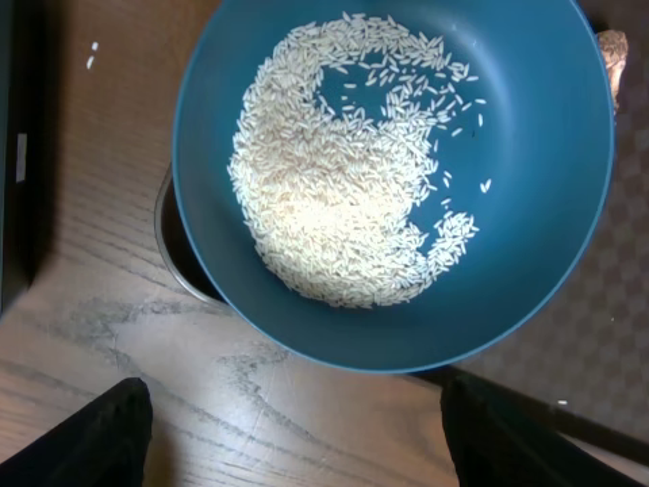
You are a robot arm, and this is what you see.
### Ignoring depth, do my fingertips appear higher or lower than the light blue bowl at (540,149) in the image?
lower

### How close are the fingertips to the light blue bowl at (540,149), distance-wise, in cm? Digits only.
20.1

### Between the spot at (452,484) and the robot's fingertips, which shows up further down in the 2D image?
the spot at (452,484)

